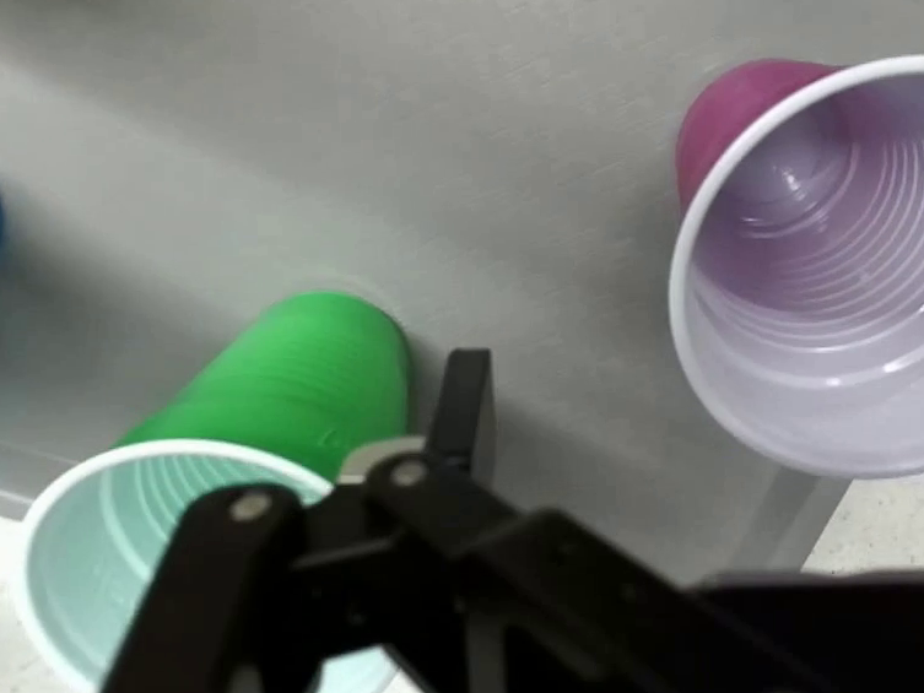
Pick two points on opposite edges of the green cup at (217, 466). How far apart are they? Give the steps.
True size ≈ 13.5 cm
Endpoints: (25, 627), (392, 321)
Size in pixels = √((392 − 25)² + (627 − 321)²) = 478 px
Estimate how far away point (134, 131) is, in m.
0.29
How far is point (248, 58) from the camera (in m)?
0.28
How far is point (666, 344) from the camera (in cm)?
32.0
